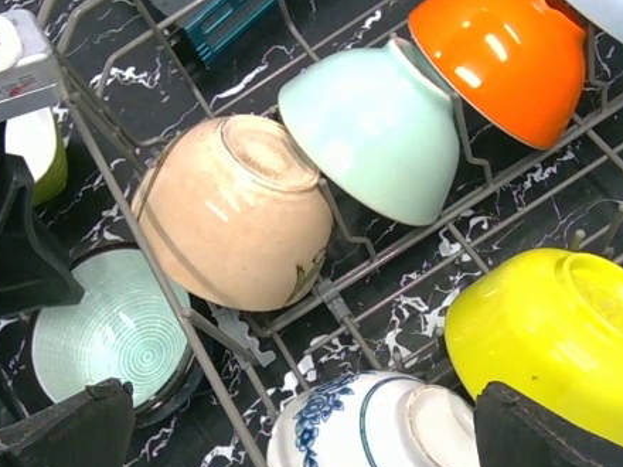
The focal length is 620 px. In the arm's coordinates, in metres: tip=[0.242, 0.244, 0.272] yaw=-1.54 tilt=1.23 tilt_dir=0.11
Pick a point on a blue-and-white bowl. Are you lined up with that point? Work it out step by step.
Blue-and-white bowl: pixel (373, 460)
Where the gripper would land if lowered vertically: (365, 451)
Offset right in the picture ≈ 0.003 m
Offset up in the picture ≈ -0.003 m
Picture right, in the arm's axes = (cos(yaw), sin(yaw)) = (cos(-1.54), sin(-1.54)) = (0.031, -1.000)
Picture up, in the arm's axes = (-sin(yaw), cos(yaw)) = (1.000, 0.031)
Move = offset right * picture right + offset up * picture up = 0.003 * (0.031, -1.000) + (-0.003) * (1.000, 0.031) = (-0.003, -0.003) m
New position = tip + move = (0.242, 0.244) + (-0.003, -0.003) = (0.239, 0.241) m
Distance to move = sqrt((-0.003)^2 + (-0.003)^2) = 0.004 m
Lined up (within 0.02 m)? 0.004 < 0.02, so yes
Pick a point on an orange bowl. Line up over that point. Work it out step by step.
Orange bowl: pixel (499, 31)
Where the gripper would land if lowered vertically: (365, 451)
Offset right in the picture ≈ 0.076 m
Offset up in the picture ≈ 0.219 m
Picture right, in the arm's axes = (cos(yaw), sin(yaw)) = (cos(-1.54), sin(-1.54)) = (0.031, -1.000)
Picture up, in the arm's axes = (-sin(yaw), cos(yaw)) = (1.000, 0.031)
Move = offset right * picture right + offset up * picture up = 0.076 * (0.031, -1.000) + 0.219 * (1.000, 0.031) = (0.221, -0.069) m
New position = tip + move = (0.242, 0.244) + (0.221, -0.069) = (0.463, 0.175) m
Distance to move = sqrt(0.221^2 + (-0.069)^2) = 0.232 m
Lined up before moving (within 0.02 m)? 0.232 >= 0.02, so no
